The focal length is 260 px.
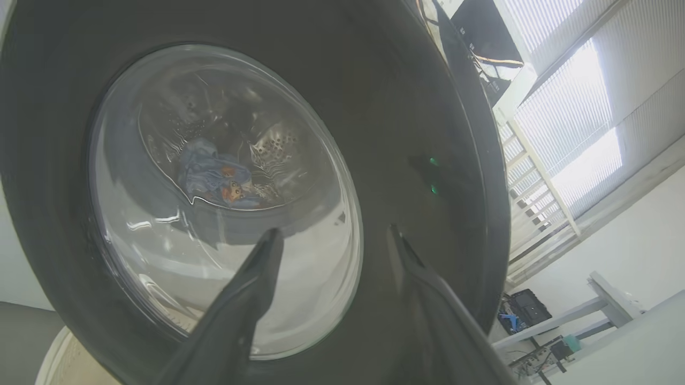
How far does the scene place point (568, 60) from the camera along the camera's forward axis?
1387mm

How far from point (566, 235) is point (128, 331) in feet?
9.792

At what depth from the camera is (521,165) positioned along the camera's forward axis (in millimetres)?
1776

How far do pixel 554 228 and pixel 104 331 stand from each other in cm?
286.1

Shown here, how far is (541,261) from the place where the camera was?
2434 millimetres

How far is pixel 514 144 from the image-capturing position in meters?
1.647

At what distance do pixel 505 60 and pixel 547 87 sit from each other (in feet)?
5.133

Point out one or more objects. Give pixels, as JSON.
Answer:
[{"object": "door glass", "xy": [219, 179]}]

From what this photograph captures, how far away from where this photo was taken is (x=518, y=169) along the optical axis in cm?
179.1

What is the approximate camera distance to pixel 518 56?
0.359m

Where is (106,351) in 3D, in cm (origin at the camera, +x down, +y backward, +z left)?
(15.8, -26.9, 26.1)

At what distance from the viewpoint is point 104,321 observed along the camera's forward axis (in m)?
0.273

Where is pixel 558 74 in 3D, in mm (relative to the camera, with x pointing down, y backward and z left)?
(-764, -1439, -1225)

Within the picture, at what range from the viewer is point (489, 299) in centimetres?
16.7
